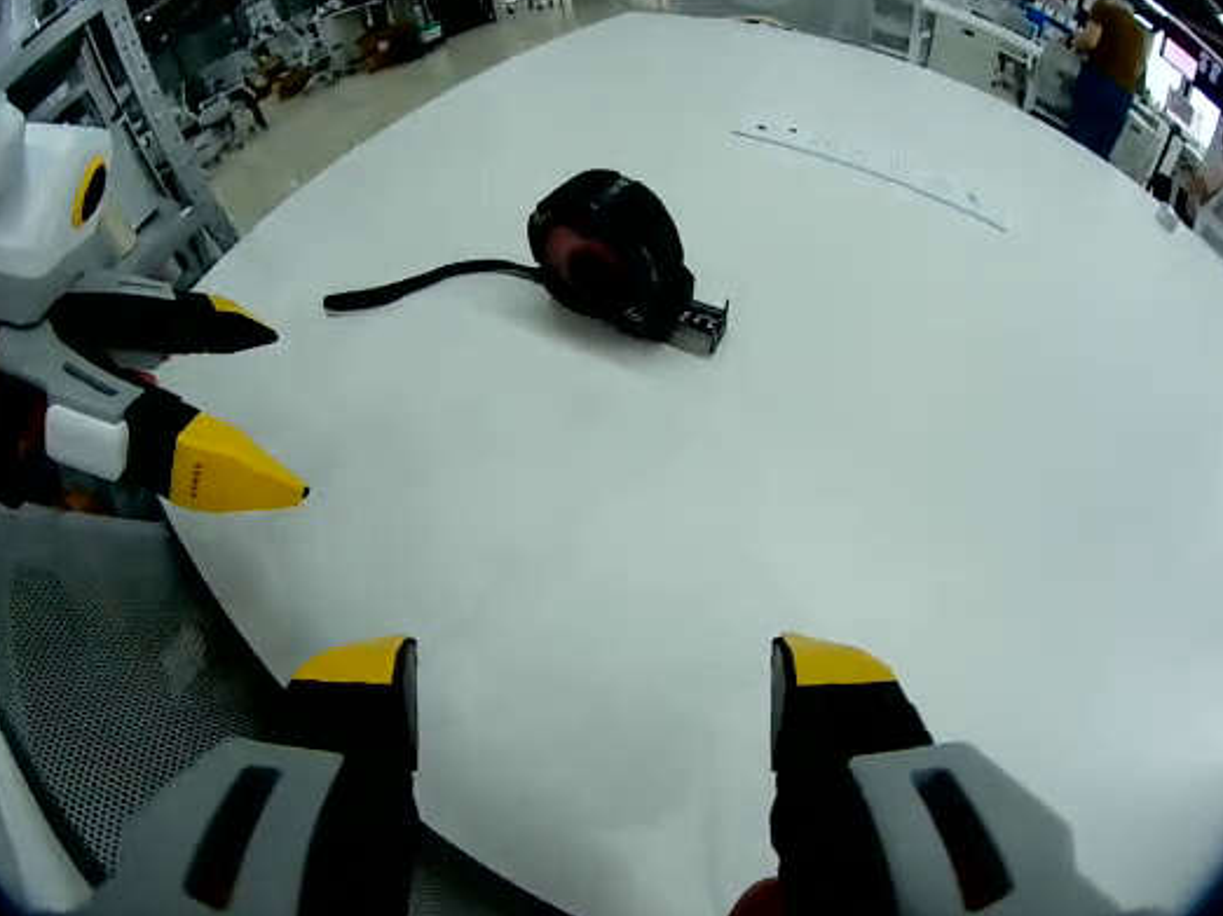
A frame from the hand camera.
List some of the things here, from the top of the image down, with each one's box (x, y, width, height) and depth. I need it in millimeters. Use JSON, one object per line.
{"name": "white ruler", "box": [733, 117, 274, 115], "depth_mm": 386}
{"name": "black tape measure", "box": [323, 169, 406, 185], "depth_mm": 239}

